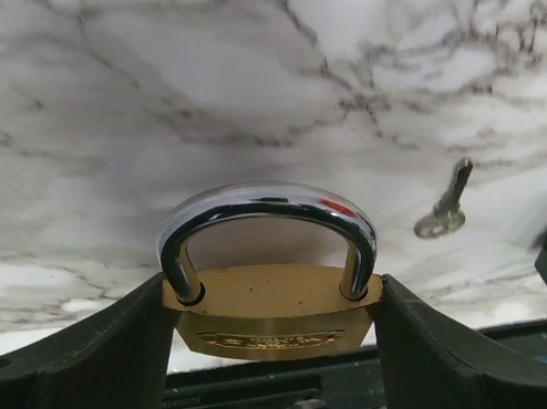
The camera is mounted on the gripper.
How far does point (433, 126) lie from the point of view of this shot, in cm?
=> I'd say 12.6cm.
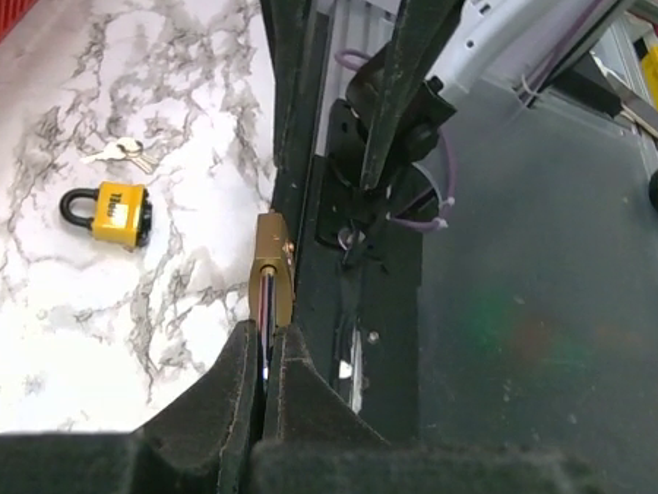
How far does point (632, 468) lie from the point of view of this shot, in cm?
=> I'd say 55.8cm.
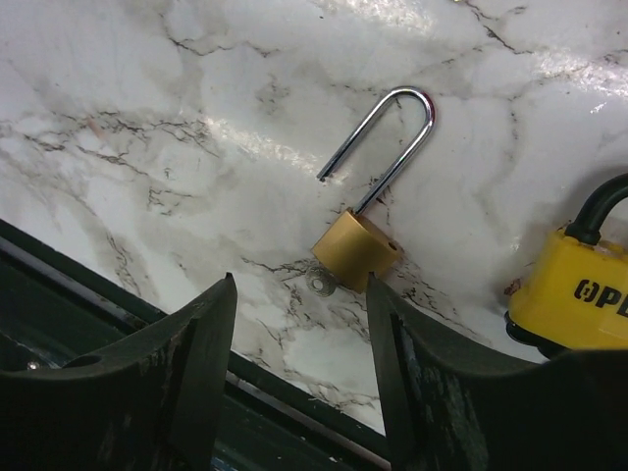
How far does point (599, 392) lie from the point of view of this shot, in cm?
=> I'd say 3.2cm.
